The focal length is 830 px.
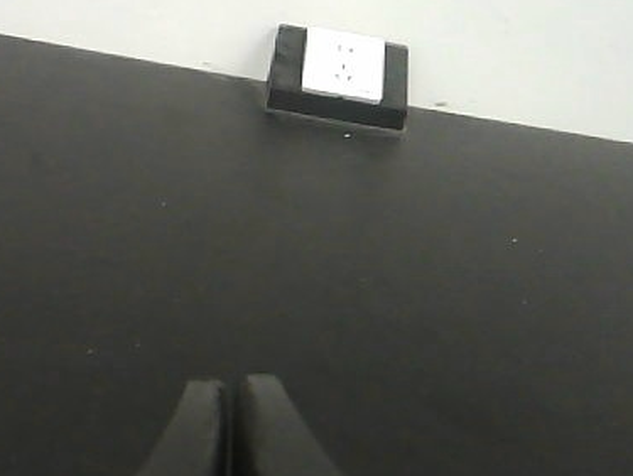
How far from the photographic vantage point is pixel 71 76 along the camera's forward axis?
0.82 metres

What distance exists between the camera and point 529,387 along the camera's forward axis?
0.53 meters

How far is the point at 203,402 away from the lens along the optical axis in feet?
0.35

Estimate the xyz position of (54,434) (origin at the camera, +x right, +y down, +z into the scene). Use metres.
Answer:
(-0.128, 0.097, 0.401)

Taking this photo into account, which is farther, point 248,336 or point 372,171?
point 372,171

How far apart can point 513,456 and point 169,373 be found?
0.630 ft

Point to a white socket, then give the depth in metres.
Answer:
[341, 75], 0.868 metres

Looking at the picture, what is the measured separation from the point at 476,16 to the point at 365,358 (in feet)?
1.73

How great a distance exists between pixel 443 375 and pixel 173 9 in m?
0.55

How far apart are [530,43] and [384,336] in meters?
0.51

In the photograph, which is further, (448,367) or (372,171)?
(372,171)

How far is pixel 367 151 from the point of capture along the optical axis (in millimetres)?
813

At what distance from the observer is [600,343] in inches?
23.44

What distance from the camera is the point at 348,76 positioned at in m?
0.87

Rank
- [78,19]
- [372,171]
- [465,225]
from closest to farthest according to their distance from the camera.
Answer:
[465,225], [372,171], [78,19]

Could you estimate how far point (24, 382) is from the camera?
0.43m

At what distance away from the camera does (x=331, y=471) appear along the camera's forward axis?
90 millimetres

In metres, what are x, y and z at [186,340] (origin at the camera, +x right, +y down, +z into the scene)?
(-0.077, 0.061, 0.490)
